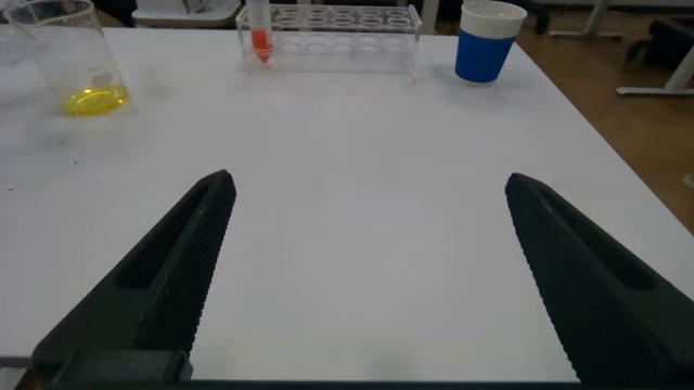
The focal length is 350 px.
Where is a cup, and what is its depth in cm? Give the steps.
Pixel: (492, 20)
Edges: (459, 39), (511, 45)
Apparent size = sqrt((511 - 459)^2 + (45 - 39)^2) = 52 px
True size ≈ 6.4 cm
Depth = focal length * true size / apparent size = 350 * 6.4 / 52 = 43.1 cm
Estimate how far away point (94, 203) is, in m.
0.311
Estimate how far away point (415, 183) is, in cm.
33.8
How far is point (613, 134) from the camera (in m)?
1.711
